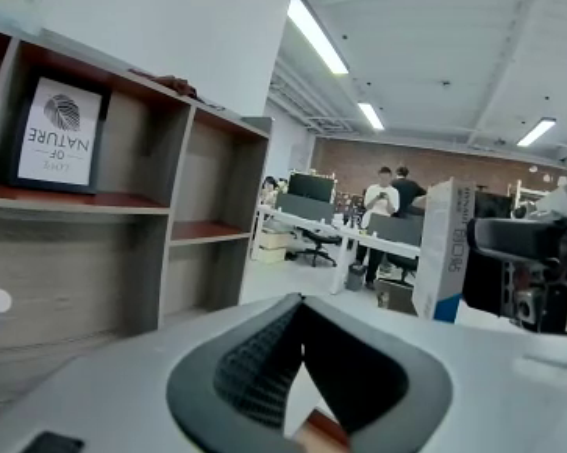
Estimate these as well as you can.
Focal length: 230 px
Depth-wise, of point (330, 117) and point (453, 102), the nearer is point (453, 102).
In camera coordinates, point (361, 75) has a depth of 2.77 m.
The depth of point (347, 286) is 2.95 m.
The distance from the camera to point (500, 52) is 1.41 m.
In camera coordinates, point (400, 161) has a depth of 4.23 m.
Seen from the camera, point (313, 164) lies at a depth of 5.06 m.
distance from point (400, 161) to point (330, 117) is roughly 1.66 m
